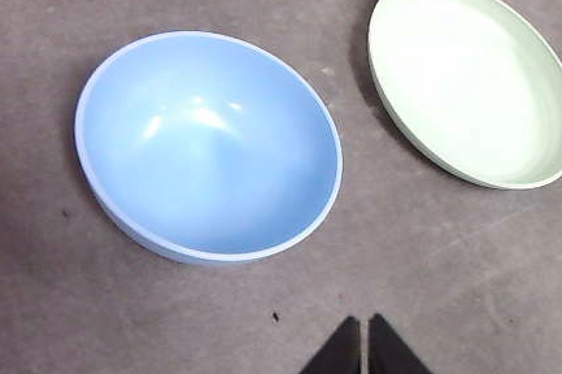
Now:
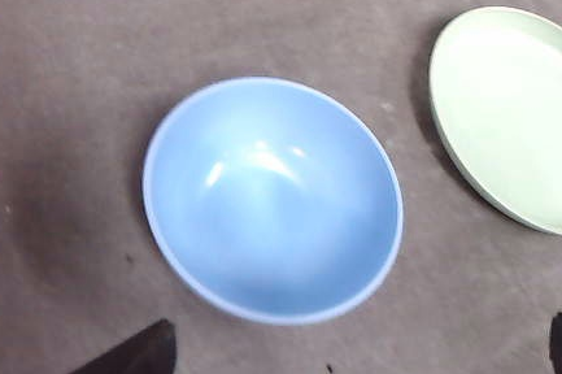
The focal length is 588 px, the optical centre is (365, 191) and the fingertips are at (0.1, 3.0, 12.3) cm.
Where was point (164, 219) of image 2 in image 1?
[99, 167]
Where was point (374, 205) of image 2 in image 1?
[313, 155]
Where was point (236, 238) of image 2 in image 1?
[174, 186]
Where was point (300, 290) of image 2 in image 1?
[242, 233]
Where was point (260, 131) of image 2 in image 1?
[196, 86]
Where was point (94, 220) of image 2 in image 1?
[28, 176]
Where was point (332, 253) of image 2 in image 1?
[274, 203]
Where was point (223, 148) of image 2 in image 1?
[159, 102]
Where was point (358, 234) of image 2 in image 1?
[299, 183]
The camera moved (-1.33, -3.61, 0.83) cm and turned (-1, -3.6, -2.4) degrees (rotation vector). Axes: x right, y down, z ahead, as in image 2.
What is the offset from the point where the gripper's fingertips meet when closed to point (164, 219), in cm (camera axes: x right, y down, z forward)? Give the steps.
Same point in image 1: (99, 167)
Lens distortion: small
Corrected for the turn = (99, 167) rotated by (1, 3.6, 2.4) degrees = (143, 147)
Shift in y = 147 − 219 = -72 px
Pixels from centre = 147 − 191 = -44 px
Depth = (focal length × move down − pixels from centre × move ahead) ÷ shift = (588 × (-3.61) − (-44) × 0.83) ÷ (-72) = (-2122.68 − (-36.52)) ÷ (-72) = -2086.16 ÷ (-72) = 29.0 cm
Right of the camera = (x − centre x) × depth ÷ focal length = (164 − 365) × 29.0 ÷ 588 = -9.9 cm
Down from the camera = (y − centre y) × depth ÷ focal length = (219 − 191) × 29.0 ÷ 588 = 1.4 cm
Offset = (right, down, depth) − fingertips = (-9.9, 1.4, 29.0) − (0.1, 3.0, 12.3) = (-10.0, -1.6, 16.7) cm
If I closed now, would that point be between the fingertips? no
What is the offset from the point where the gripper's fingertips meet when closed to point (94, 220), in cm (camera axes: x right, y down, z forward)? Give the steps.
Same point in image 1: (28, 176)
Lens distortion: small
Corrected for the turn = (28, 176) rotated by (1, 3.6, 2.4) degrees = (76, 153)
Shift in y = 153 − 220 = -67 px
Pixels from centre = 153 − 191 = -38 px
Depth = (focal length × move down − pixels from centre × move ahead) ÷ shift = (588 × (-3.61) − (-38) × 0.83) ÷ (-67) = (-2122.68 − (-31.54)) ÷ (-67) = -2091.14 ÷ (-67) = 31.2 cm
Right of the camera = (x − centre x) × depth ÷ focal length = (94 − 365) × 31.2 ÷ 588 = -14.4 cm
Down from the camera = (y − centre y) × depth ÷ focal length = (220 − 191) × 31.2 ÷ 588 = 1.5 cm
Offset = (right, down, depth) − fingertips = (-14.4, 1.5, 31.2) − (0.1, 3.0, 12.3) = (-14.5, -1.5, 18.9) cm
If I closed now, would that point be between the fingertips? no
